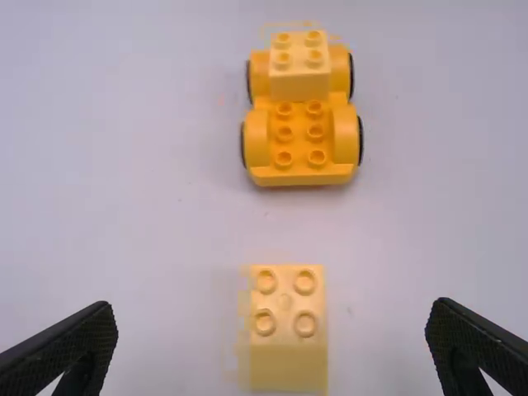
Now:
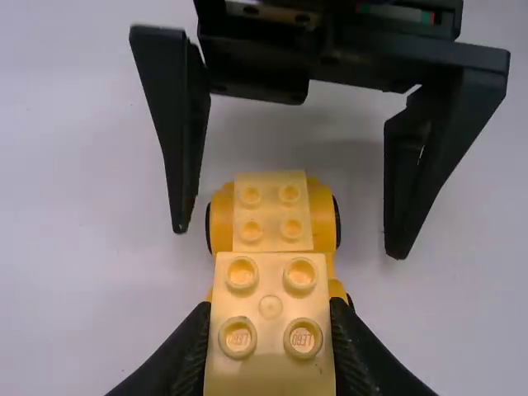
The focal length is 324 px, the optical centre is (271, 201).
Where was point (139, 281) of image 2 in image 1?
[191, 128]
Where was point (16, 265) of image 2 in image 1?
[96, 119]
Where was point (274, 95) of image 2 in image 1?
out of view
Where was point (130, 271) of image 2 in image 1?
[183, 121]
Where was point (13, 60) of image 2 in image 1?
out of view
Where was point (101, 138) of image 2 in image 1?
[156, 32]
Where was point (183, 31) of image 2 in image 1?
out of view
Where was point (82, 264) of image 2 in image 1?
[146, 117]
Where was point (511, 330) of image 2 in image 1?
[495, 158]
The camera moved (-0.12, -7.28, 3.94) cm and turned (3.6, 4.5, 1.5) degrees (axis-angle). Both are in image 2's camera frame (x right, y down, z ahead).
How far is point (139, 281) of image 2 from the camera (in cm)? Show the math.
Match in image 1: (191, 128)
Lens distortion: small
With the camera's turn undone = (191, 128) rotated by (-3.6, -4.5, -1.5) degrees = (163, 150)
Shift in y = 150 − 281 = -131 px
Pixels from centre = 150 − 201 = -51 px
Depth = (focal length × move down − pixels from centre × move ahead) / shift = (324 × (-7.28) − (-51) × 3.94) / (-131) = (-2358.72 − (-200.94)) / (-131) = -2157.78 / (-131) = 16.5 cm
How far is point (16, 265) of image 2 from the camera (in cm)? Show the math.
Match in image 1: (96, 119)
Lens distortion: small
With the camera's turn undone = (96, 119) rotated by (-3.6, -4.5, -1.5) degrees = (62, 142)
Shift in y = 142 − 265 = -123 px
Pixels from centre = 142 − 201 = -59 px
Depth = (focal length × move down − pixels from centre × move ahead) / shift = (324 × (-7.28) − (-59) × 3.94) / (-123) = (-2358.72 − (-232.46)) / (-123) = -2126.26 / (-123) = 17.3 cm
